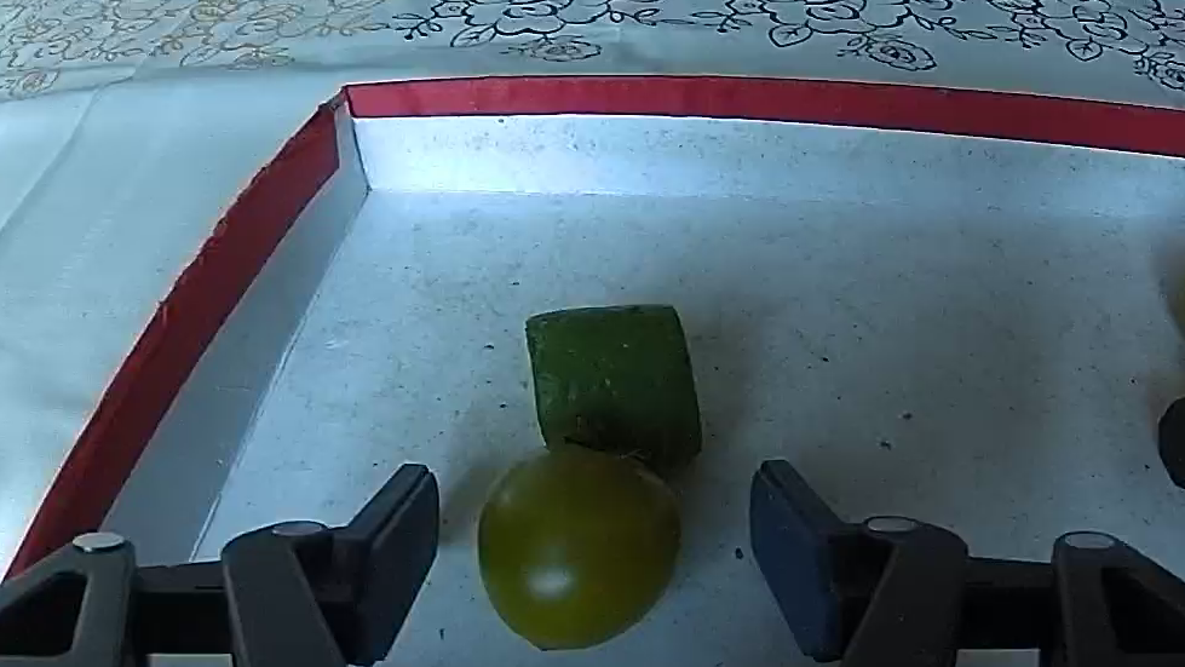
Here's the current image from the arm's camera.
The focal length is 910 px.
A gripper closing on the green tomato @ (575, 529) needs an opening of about 1.3in.
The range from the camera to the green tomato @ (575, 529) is 5.4in.
